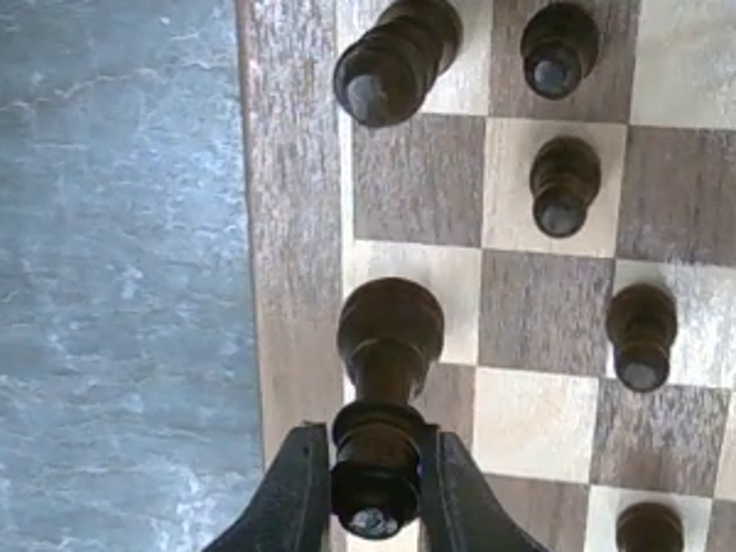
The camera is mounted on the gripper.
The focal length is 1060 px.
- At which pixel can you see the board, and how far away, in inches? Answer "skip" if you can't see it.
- column 285, row 106, 9.4 in
